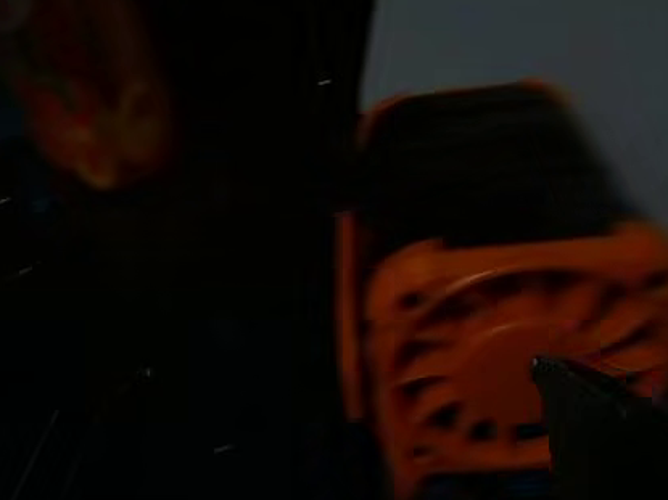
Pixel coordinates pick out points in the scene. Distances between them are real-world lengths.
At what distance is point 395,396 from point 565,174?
6.7 cm

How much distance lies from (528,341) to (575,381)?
0.029 meters

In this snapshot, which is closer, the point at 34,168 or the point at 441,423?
the point at 441,423

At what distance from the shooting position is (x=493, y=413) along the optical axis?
0.135 m

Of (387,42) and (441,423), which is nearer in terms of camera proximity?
(441,423)

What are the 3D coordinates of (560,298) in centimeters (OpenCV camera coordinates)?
(4.5, 1.0, 13.2)

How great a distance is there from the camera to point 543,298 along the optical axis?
0.429 ft

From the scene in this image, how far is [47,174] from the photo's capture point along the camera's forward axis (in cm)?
38.5

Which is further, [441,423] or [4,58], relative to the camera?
[4,58]

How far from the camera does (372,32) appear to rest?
359 millimetres

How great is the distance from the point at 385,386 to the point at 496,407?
0.90 inches

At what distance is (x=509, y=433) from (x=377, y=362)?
0.031 m

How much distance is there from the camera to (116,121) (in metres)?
0.333

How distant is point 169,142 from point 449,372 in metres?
0.271

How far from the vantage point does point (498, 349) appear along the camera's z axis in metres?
0.132

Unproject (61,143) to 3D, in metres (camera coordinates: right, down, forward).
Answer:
(-0.142, -0.056, 0.337)

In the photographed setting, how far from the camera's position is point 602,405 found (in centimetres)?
9.5

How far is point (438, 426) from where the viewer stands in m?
0.139

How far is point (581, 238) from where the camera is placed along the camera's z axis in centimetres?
13.6

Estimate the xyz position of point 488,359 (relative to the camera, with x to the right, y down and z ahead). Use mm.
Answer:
(31, 22, 133)

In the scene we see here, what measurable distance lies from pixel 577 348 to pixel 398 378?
3.8 centimetres
